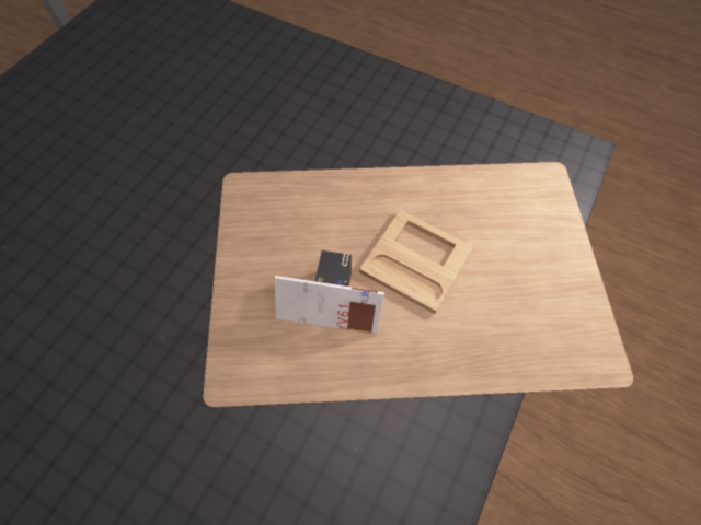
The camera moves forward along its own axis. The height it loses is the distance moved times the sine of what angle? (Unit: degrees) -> 62
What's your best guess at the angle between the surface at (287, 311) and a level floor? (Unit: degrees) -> 66
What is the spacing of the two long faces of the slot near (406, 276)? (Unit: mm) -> 31
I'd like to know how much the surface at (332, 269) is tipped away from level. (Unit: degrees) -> 0
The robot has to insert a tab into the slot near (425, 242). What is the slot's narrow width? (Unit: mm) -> 43
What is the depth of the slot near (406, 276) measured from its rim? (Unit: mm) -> 8
